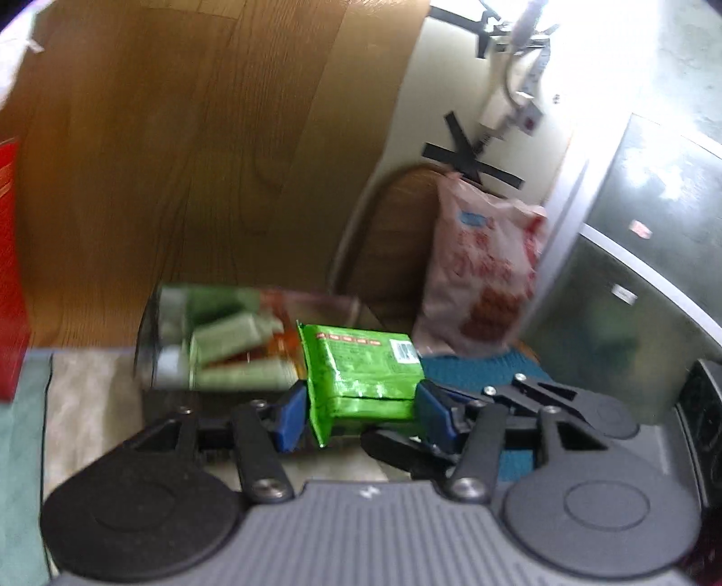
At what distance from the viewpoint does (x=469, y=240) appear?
15.51 inches

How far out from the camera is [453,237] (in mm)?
395

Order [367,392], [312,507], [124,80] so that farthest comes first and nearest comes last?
[124,80], [367,392], [312,507]

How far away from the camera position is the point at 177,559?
3.6 centimetres

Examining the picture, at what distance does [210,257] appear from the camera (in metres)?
0.316

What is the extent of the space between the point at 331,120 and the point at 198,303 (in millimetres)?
209

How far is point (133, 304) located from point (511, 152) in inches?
21.64

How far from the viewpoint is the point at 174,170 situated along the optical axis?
24.0 centimetres

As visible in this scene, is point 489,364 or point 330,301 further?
point 489,364

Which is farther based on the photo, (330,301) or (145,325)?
(330,301)

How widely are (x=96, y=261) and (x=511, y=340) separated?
0.568 meters

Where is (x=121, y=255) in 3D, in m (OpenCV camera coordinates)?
(-0.238, -0.051, 0.256)

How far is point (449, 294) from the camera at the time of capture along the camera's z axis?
41.6 cm

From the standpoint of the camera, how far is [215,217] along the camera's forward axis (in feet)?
0.951

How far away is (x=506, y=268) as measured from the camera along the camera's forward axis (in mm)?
418

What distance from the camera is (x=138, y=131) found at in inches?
7.91

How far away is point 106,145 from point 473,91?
41.2cm

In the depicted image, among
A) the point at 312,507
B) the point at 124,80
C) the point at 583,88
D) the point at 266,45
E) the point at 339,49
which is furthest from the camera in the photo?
the point at 583,88

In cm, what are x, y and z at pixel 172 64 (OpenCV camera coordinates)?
(-15.7, -19.6, 18.0)

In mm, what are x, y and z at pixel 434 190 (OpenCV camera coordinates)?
(82, -146, 393)

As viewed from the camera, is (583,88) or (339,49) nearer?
(339,49)

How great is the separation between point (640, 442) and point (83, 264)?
17.58 inches

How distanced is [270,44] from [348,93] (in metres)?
0.090
